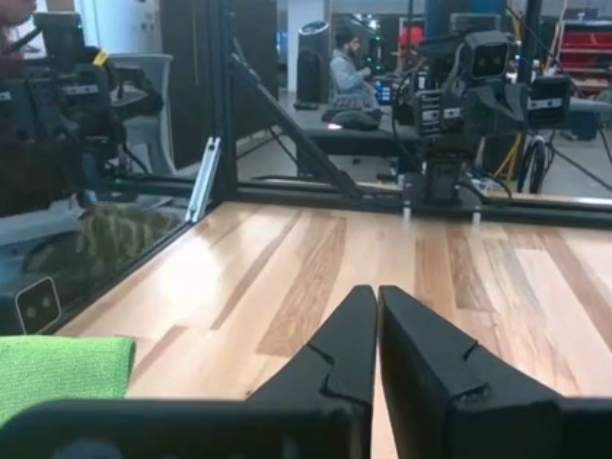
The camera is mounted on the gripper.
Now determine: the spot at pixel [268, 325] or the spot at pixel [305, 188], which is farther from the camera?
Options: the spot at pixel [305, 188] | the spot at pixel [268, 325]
the spot at pixel [305, 188]
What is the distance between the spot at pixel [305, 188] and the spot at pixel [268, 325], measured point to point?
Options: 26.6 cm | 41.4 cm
41.4 cm
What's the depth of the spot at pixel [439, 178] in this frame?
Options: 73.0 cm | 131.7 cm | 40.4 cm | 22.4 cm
73.0 cm
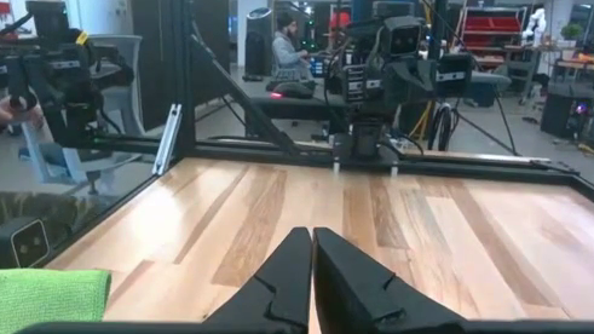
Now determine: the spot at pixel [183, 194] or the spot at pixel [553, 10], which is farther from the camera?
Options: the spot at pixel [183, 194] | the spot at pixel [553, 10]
the spot at pixel [553, 10]
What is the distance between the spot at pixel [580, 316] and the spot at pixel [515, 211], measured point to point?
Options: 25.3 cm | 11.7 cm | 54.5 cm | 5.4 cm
25.3 cm
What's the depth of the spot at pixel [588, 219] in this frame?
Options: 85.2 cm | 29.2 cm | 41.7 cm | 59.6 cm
59.6 cm
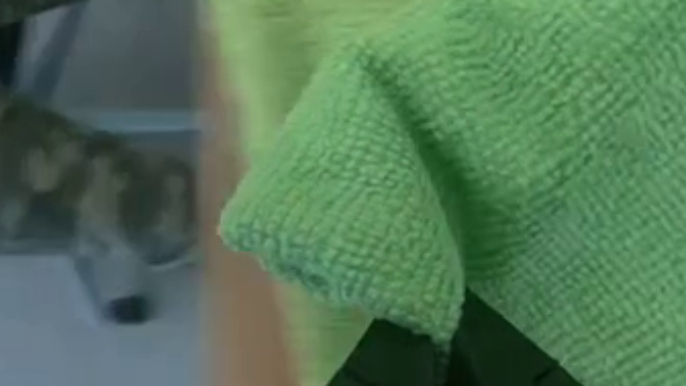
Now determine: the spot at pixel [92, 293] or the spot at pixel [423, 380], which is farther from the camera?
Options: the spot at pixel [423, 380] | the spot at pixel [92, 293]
the spot at pixel [92, 293]
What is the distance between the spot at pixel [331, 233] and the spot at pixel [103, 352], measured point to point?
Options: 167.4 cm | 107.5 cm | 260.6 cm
107.5 cm
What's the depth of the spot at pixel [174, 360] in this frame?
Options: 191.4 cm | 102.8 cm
102.8 cm
